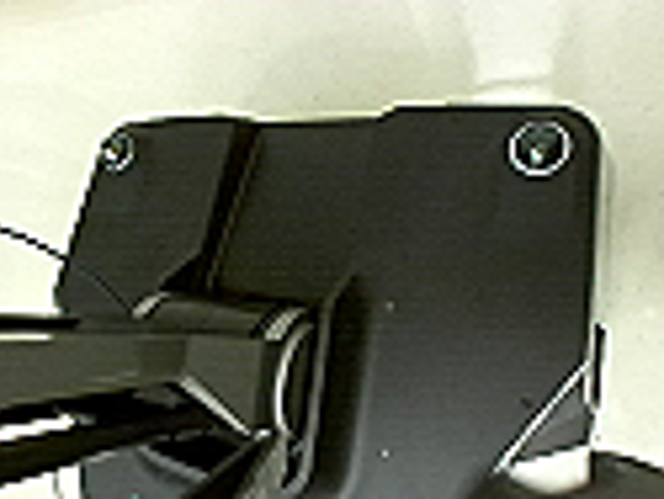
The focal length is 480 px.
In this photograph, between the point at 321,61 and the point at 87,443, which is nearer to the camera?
the point at 87,443

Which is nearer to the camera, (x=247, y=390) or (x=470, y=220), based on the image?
(x=247, y=390)

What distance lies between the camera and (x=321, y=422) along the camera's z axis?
43.0 cm

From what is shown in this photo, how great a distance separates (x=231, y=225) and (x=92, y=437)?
33.5cm

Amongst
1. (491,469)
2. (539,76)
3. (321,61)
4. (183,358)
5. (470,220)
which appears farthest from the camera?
(321,61)

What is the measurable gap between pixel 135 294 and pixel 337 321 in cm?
28.6

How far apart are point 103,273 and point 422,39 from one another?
2.038 ft

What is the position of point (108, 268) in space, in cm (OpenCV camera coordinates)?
(-28.2, 2.4, 62.7)

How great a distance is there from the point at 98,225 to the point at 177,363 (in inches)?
15.66

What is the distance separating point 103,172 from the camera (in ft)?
2.22

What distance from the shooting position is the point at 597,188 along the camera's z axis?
41.4 cm

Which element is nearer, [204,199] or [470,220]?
[470,220]

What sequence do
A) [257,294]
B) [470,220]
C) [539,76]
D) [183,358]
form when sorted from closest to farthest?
[183,358]
[470,220]
[257,294]
[539,76]

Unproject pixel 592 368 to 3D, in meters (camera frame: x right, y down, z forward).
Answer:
(0.216, 0.100, 0.386)

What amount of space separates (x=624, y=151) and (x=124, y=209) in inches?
27.02

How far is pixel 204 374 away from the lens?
0.35 meters

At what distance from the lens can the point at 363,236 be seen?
19.02 inches

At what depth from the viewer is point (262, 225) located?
0.59 meters

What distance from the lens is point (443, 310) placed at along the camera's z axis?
0.44 meters

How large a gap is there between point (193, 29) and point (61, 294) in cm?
64.8

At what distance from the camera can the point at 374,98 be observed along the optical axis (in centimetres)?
83.3

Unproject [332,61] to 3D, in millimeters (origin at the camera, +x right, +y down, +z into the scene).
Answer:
(2, -346, 879)

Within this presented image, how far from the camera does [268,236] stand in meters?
0.58
